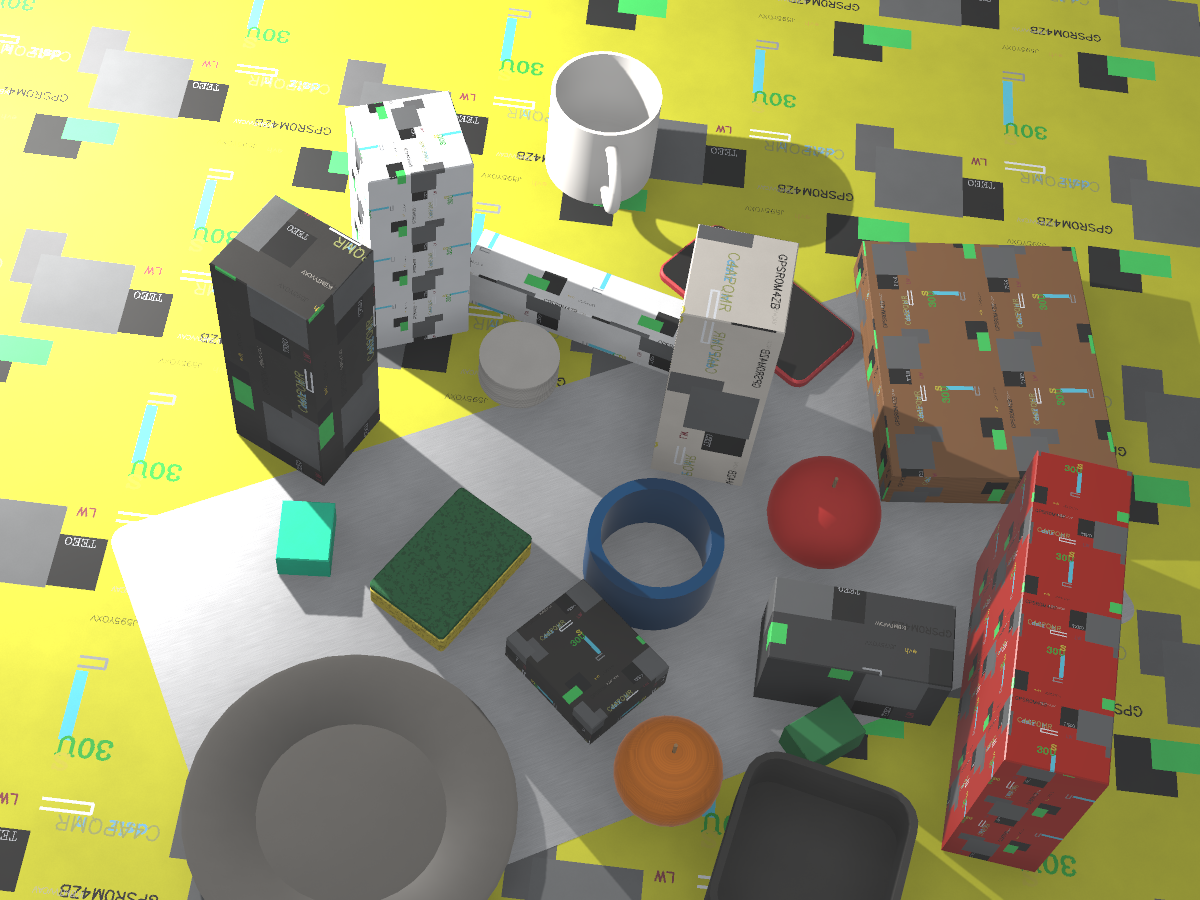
**What's the camera's distance to the block located at (306, 538)? Answer in a sentence.**
Its depth is about 1.28 meters.

**Of the two, the box located at (413, 213) and the spot at pixel (1192, 324), which is closest to the camera? Answer in a sentence.**
The box located at (413, 213) is nearer.

**What's the z-distance of the spot at pixel (553, 195) from the camera? Answer in a sentence.**
It's 1.48 meters away.

**what depth is the spot at pixel (757, 274) at
Tell me briefly.**
Depth: 1.21 meters.

